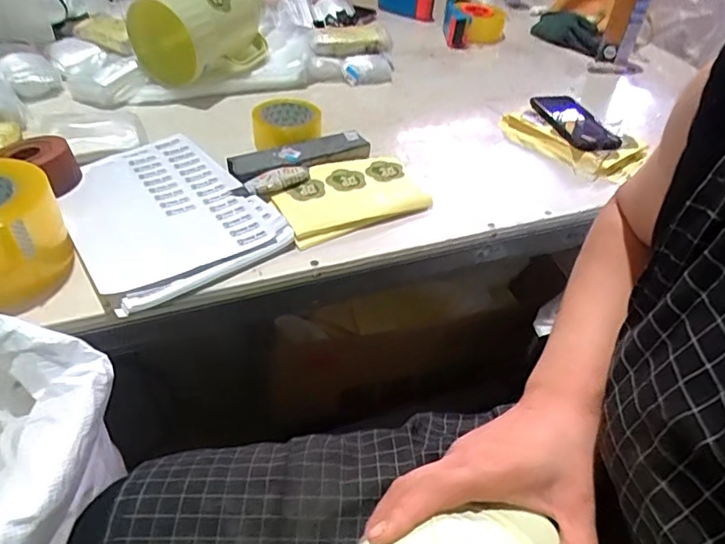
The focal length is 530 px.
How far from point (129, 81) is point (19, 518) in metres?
0.742

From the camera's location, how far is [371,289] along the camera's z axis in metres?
0.678

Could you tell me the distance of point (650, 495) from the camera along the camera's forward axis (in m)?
0.265

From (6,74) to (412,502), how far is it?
977 mm

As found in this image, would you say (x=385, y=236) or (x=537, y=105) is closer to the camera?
(x=385, y=236)

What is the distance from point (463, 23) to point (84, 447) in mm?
1062

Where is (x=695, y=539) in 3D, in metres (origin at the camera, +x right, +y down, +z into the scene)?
(0.153, 0.123, 0.244)

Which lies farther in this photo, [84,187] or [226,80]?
[226,80]

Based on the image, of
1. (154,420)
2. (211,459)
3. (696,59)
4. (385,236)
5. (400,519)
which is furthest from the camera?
(696,59)

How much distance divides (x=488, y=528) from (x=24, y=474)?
32.1 centimetres

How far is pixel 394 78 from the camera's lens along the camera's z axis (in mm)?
997

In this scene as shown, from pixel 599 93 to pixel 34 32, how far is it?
3.752 ft

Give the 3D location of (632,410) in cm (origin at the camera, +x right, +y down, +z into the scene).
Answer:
(14.2, 7.3, 28.0)

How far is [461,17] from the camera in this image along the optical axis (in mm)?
1133

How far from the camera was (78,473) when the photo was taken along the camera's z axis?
39.4 cm

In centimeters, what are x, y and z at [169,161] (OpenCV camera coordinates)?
(-27.1, -15.5, 74.7)

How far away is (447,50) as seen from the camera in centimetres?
113.9

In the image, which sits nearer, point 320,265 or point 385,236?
point 320,265

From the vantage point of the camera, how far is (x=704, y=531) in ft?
0.793

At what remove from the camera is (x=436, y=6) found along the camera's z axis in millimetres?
1239

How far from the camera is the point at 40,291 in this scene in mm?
566

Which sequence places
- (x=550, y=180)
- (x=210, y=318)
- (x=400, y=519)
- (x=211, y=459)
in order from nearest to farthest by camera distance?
(x=400, y=519) → (x=211, y=459) → (x=210, y=318) → (x=550, y=180)

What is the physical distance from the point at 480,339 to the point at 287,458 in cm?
64.4
